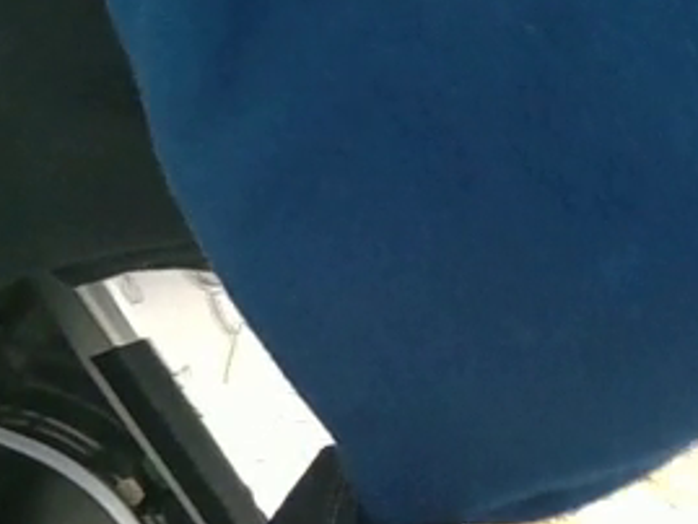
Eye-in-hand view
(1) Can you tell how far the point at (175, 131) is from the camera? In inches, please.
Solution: 4.5
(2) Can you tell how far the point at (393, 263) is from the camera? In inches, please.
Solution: 4.3
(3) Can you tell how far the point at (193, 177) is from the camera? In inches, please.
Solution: 4.5
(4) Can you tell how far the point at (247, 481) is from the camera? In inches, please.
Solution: 9.7
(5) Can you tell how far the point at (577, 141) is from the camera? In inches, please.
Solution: 4.1
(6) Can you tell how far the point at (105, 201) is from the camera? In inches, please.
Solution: 7.2
